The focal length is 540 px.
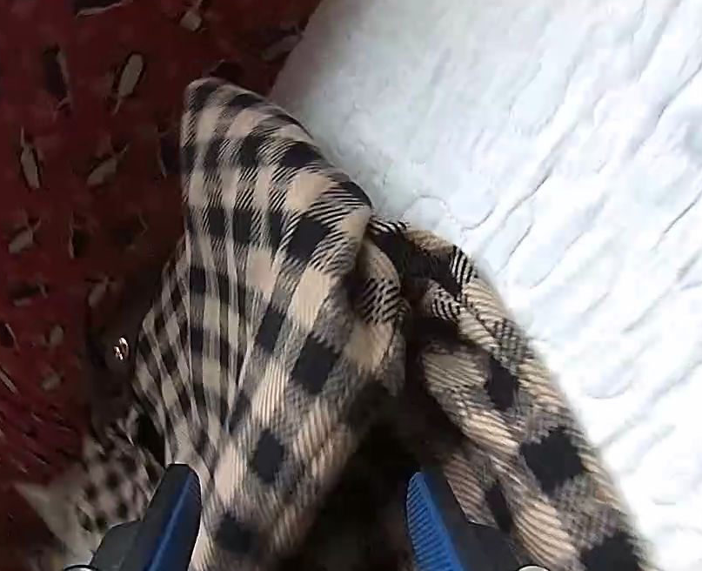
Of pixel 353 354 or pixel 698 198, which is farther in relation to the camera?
pixel 353 354

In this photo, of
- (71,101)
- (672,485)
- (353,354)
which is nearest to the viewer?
(672,485)

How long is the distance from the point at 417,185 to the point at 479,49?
0.05 metres

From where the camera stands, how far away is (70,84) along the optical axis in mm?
367

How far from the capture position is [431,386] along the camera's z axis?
0.13 metres

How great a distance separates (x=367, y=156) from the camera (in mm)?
190

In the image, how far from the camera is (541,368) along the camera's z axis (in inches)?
4.43

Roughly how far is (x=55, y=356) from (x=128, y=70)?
0.35 m

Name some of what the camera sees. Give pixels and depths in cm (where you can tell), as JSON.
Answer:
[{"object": "coat", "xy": [287, 283]}, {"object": "white quilted bed cover", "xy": [678, 135], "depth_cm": 9.3}]

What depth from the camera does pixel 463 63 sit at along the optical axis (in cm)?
15.3

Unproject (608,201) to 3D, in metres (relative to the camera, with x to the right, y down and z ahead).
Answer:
(0.056, -0.019, 0.106)

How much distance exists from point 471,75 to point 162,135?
0.34m

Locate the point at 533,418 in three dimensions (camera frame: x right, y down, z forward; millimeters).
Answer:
(39, 27, 107)

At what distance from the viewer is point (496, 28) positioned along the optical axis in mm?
143

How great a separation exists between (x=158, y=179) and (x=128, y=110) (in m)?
0.07

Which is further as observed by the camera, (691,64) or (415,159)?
(415,159)

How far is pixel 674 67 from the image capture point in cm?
9.5

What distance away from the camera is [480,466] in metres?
0.12
